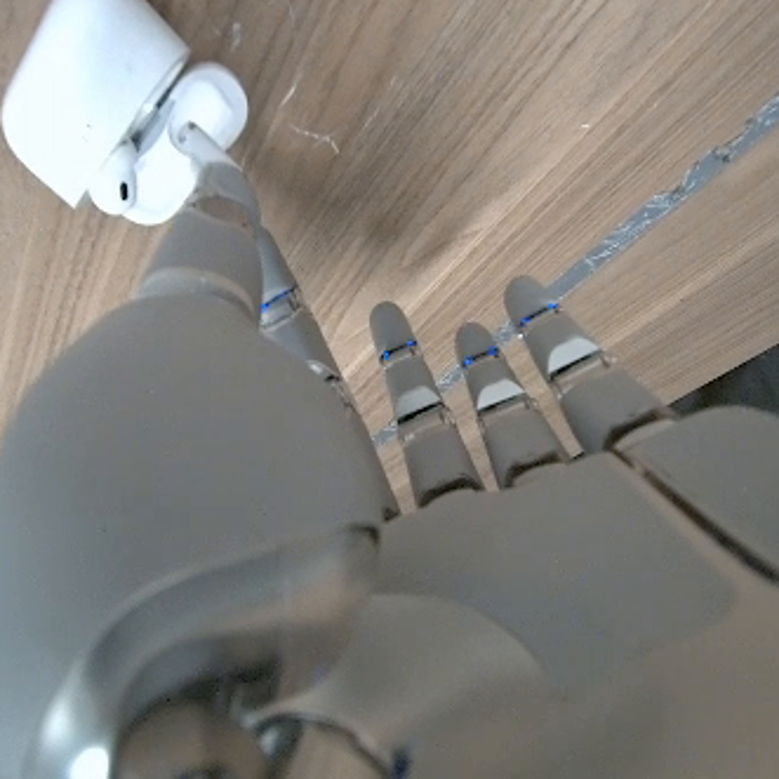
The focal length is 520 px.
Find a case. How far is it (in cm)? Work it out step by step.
Position in the image: (90, 92)
Edges: (45, 184), (175, 33)
Size in the image = sqrt((175 - 45)^2 + (184 - 33)^2) = 199 px
Physical size ≈ 5.6 cm
Depth = focal length * physical size / size in the image = 520 * 5.6 / 199 = 14.6 cm
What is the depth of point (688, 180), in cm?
24.8
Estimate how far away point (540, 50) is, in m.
0.180
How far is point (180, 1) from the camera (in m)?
0.146
